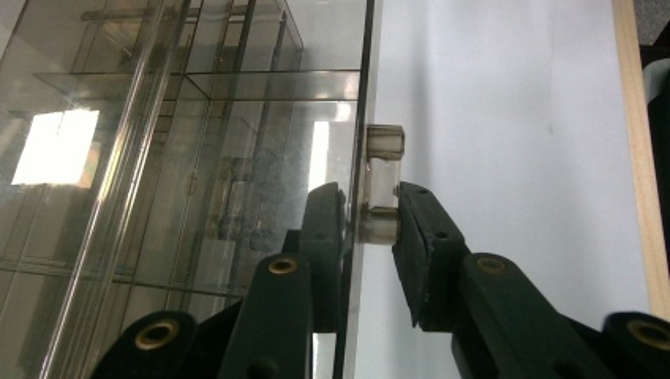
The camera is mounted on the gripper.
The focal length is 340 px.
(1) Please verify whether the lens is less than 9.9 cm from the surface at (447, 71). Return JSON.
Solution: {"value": false}
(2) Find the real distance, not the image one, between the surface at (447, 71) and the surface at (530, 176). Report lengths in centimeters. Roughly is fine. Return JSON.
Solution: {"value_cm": 8}
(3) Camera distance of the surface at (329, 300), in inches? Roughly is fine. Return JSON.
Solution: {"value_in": 3}
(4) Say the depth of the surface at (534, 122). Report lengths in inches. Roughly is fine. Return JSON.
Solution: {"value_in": 7}
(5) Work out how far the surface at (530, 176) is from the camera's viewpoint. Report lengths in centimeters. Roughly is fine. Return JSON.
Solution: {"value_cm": 18}
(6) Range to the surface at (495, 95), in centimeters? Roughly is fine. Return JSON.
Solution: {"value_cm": 19}
